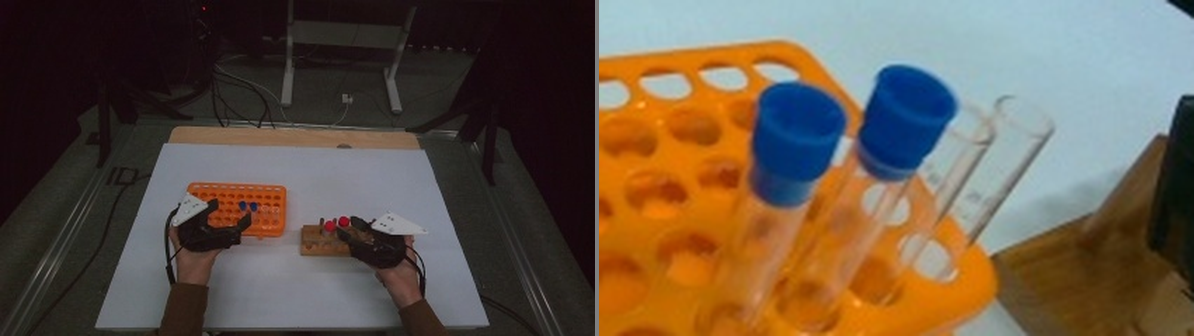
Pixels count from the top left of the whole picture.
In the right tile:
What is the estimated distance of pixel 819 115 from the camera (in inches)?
4.74

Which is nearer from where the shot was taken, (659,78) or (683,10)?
(659,78)

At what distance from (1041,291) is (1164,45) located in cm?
33.1

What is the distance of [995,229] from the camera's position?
30.6cm

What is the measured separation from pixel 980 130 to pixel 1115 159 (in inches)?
9.58

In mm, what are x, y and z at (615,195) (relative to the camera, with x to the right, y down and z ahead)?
(-75, 8, 171)

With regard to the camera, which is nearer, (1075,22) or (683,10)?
(683,10)

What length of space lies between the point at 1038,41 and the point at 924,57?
10.5cm

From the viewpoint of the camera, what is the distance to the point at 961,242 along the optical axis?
0.627 ft

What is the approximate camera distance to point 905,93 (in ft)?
0.439

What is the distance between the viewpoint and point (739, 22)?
0.341 m

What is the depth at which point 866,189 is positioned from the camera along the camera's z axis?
0.140 metres

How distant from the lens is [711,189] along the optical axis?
0.641ft

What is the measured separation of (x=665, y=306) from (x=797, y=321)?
33 millimetres

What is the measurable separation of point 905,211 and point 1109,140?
0.259 m

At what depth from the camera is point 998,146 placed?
0.170 meters

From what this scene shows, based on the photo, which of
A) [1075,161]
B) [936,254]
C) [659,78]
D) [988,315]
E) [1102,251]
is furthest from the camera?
[1075,161]

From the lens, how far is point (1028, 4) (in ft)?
1.632

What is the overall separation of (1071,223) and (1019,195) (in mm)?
34

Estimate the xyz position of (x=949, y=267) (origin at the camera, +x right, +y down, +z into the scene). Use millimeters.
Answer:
(13, 27, 196)

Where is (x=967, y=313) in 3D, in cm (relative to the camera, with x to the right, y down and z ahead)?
(1.9, 4.0, 20.3)

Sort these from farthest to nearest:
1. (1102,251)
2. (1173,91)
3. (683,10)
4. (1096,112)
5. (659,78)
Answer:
(1173,91) → (1096,112) → (683,10) → (1102,251) → (659,78)

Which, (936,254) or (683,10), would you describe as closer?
(936,254)
